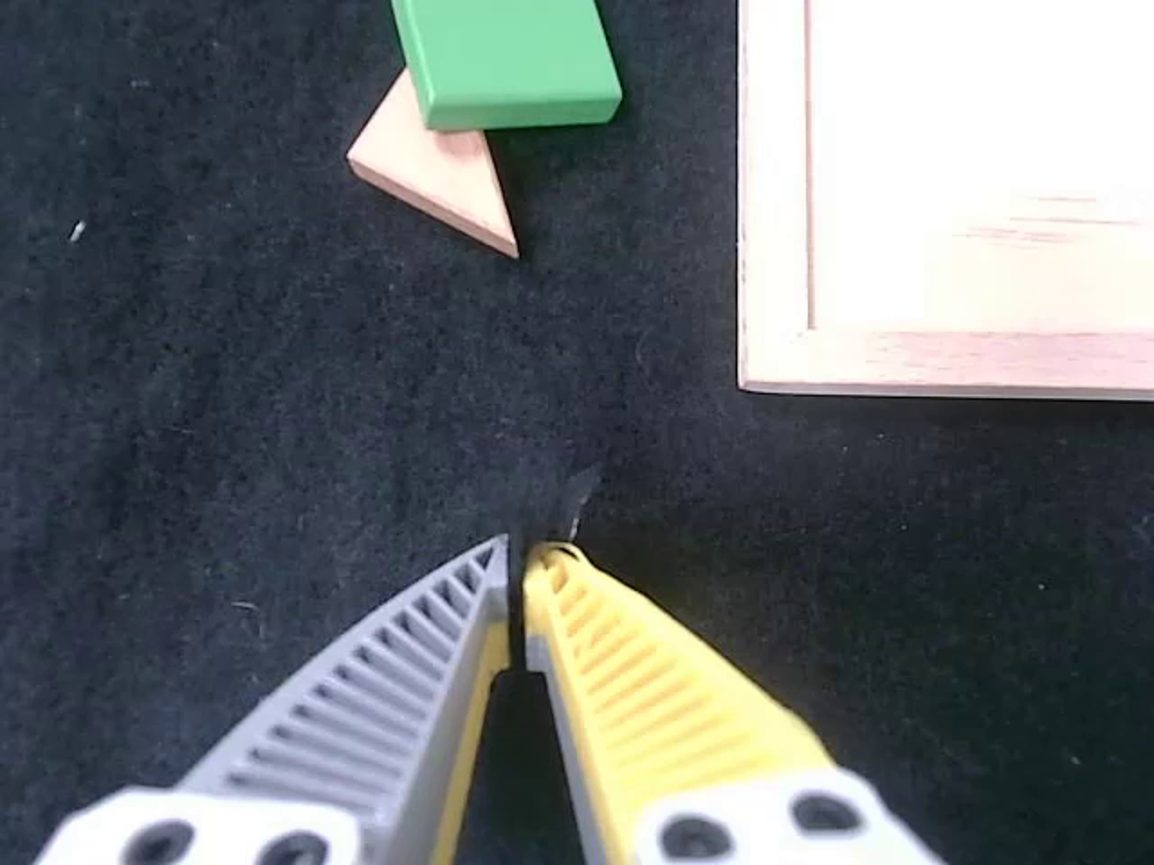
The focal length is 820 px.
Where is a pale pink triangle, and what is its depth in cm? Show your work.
Position in the image: (442, 181)
Endpoints: (372, 115), (504, 206)
Apparent size = sqrt((504 - 372)^2 + (206 - 115)^2) = 160 px
Physical size: about 2.7 cm
Distance = focal length * physical size / apparent size = 820 * 2.7 / 160 = 13.8 cm
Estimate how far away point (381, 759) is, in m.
0.083
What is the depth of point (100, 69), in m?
0.152
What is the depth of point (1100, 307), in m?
0.139
